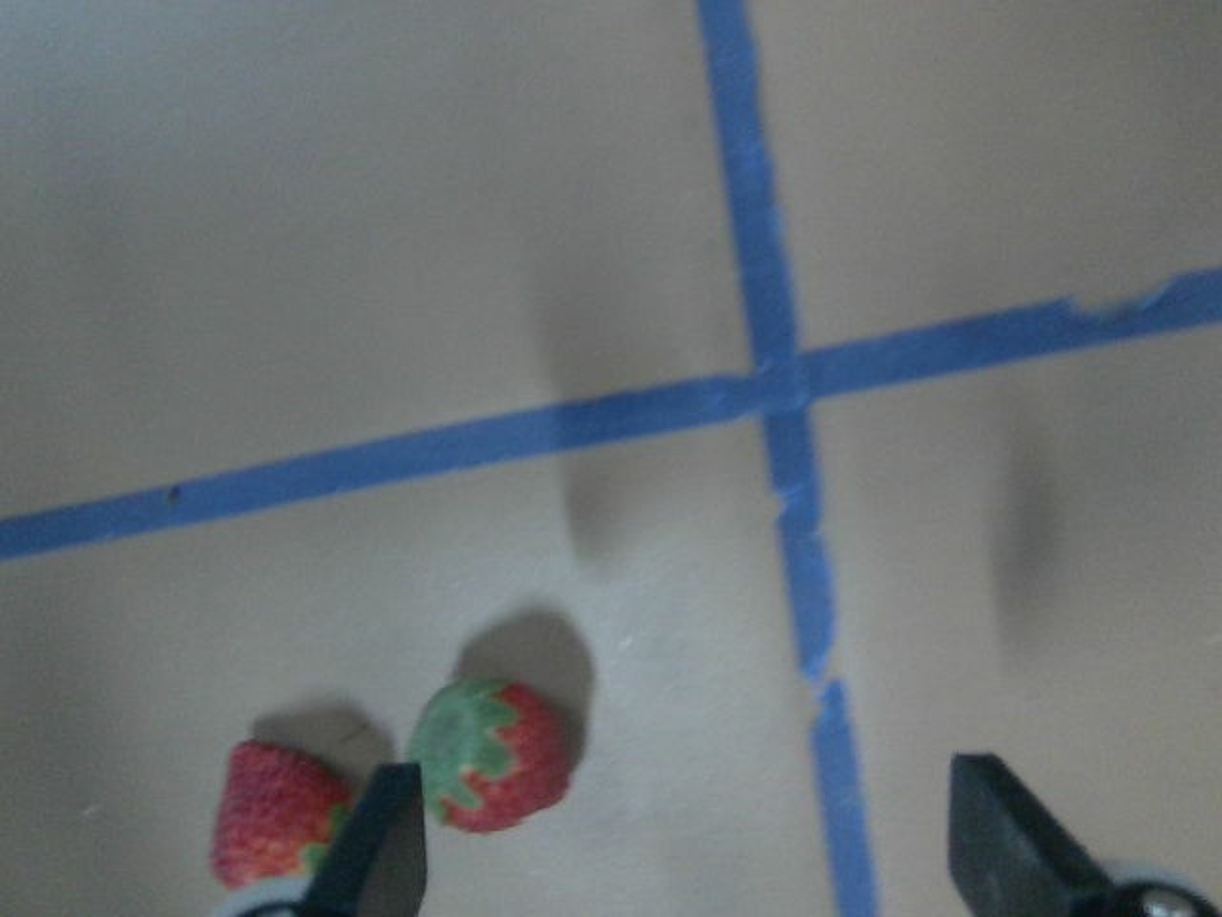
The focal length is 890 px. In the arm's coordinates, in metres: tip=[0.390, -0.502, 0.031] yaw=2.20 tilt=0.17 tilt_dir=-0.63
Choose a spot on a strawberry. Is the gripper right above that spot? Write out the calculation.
Strawberry: at (281, 810)
Going straight down, the gripper lands at: (695, 703)
Gap right in the picture ≈ -0.089 m
Gap up in the picture ≈ -0.020 m
Picture right, in the arm's axes = (cos(yaw), sin(yaw)) = (cos(2.20), sin(2.20)) = (-0.589, 0.808)
Picture up, in the arm's axes = (-sin(yaw), cos(yaw)) = (-0.808, -0.589)
Move = gap right × picture right + gap up × picture up = -0.089 × (-0.589, 0.808) + (-0.020) × (-0.808, -0.589) = (0.069, -0.060) m
Goal = tip + move = (0.390, -0.502) + (0.069, -0.060) = (0.459, -0.562) m
Distance to move = √(0.069² + (-0.060)²) = 0.091 m
Lined up (within 0.02 m)? 0.091 ≥ 0.02, so no
